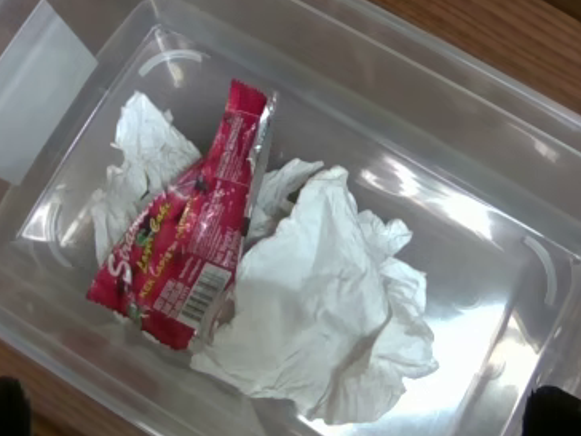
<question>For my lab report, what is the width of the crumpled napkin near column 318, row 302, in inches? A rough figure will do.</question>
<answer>It measures about 4 in.</answer>
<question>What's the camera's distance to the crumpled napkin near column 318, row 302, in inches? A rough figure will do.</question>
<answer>10 in, roughly.</answer>
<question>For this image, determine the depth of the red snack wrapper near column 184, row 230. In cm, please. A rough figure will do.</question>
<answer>Close to 27 cm.</answer>
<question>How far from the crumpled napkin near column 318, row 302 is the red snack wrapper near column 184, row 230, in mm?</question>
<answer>It's about 78 mm.</answer>
